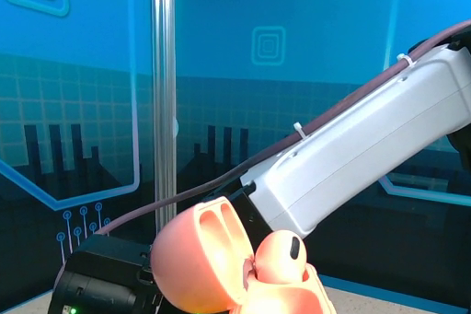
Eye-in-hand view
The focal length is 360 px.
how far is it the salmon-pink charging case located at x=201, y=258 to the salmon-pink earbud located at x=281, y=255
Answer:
22 millimeters.
